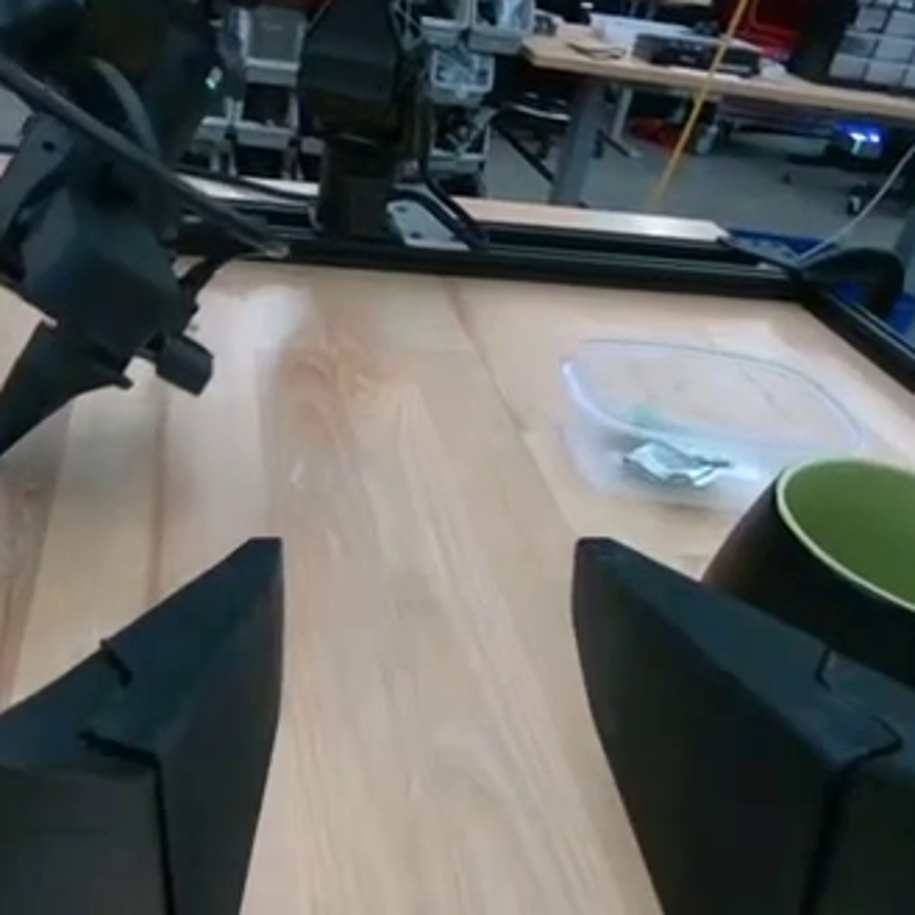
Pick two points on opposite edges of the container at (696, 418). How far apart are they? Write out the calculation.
Physical size ≈ 17.1 cm
Edge pixels: (571, 408), (860, 449)
Apparent size = √((860 − 571)² + (449 − 408)²) = 292 px
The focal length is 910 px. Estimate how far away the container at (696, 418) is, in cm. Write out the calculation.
Distance = focal length × physical size ÷ apparent size = 910 × 17.1 ÷ 292 = 53.3 cm
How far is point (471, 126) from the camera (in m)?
2.159
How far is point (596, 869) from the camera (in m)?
0.274
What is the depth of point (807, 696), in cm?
6.7
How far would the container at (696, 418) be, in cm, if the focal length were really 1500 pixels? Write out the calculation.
Distance = focal length × physical size ÷ apparent size = 1500 × 17.1 ÷ 292 = 87.8 cm
